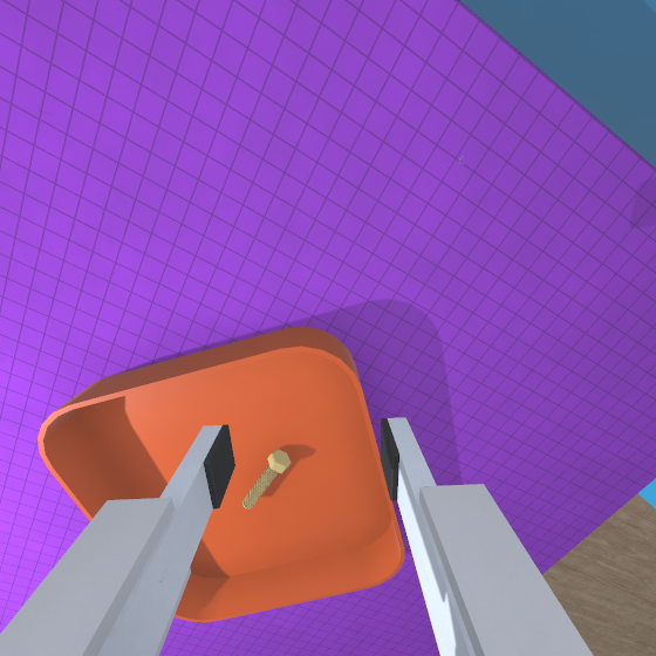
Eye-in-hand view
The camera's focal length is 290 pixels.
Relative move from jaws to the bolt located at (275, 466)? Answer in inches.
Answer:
1.4 in left; 4.7 in down; 4.4 in forward
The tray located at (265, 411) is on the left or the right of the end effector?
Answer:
Left
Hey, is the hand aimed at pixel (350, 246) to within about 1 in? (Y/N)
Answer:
N
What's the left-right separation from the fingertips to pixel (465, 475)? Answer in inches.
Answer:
6.1 in right
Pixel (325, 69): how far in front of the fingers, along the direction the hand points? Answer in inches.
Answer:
Around 4.9 in
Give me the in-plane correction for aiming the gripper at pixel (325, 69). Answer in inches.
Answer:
0.4 in right; 7.0 in up
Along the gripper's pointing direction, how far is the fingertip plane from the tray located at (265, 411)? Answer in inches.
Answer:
Around 5.1 in
